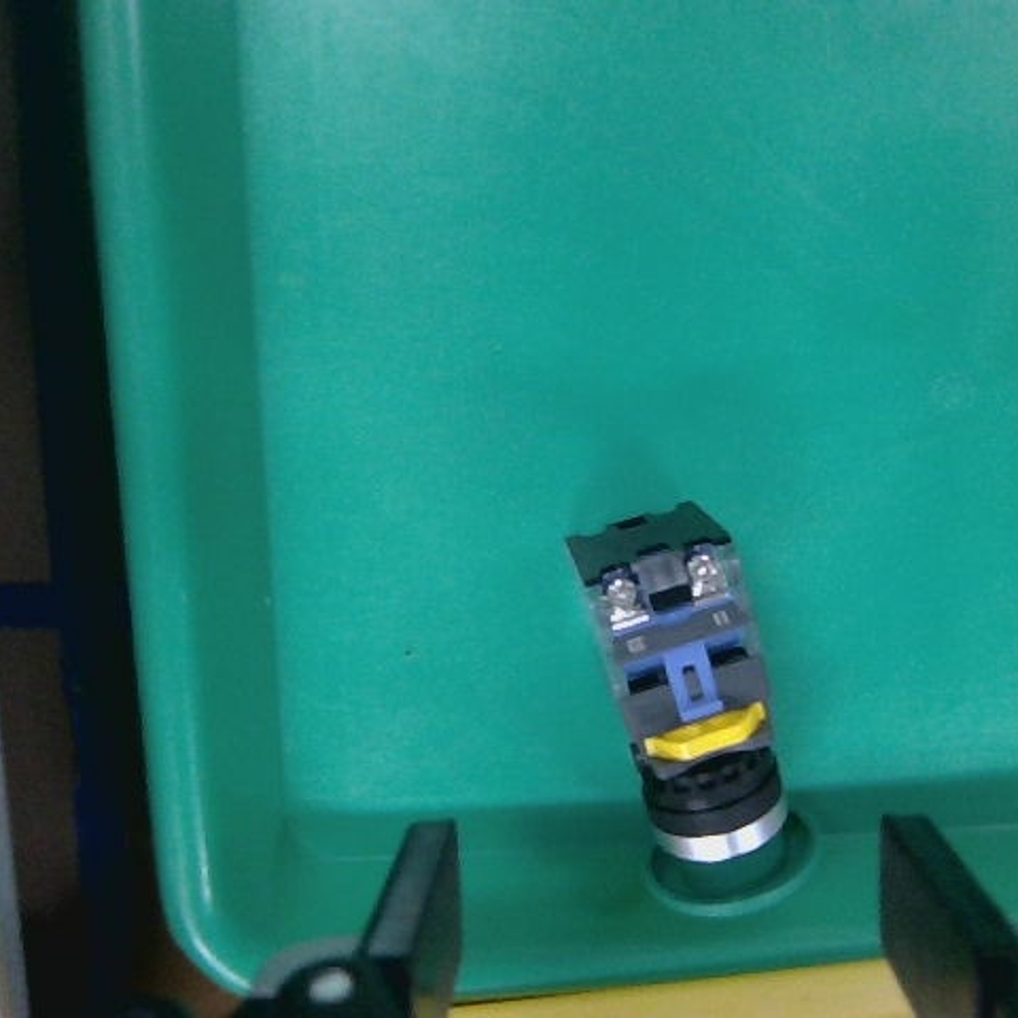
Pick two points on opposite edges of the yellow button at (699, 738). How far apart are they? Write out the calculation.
Physical size ≈ 2.4 cm
Opposite edges: (651, 755), (764, 717)
Size in pixels = sqrt((764 - 651)^2 + (755 - 717)^2) = 119 px
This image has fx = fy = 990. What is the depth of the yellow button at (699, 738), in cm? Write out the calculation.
Distance = focal length * physical size / size in pixels = 990 * 2.4 / 119 = 20.0 cm
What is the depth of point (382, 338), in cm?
20.1
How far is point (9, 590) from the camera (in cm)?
20.2
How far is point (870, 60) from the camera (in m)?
0.20
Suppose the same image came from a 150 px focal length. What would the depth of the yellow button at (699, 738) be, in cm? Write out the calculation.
Distance = focal length * physical size / size in pixels = 150 * 2.4 / 119 = 3.0 cm
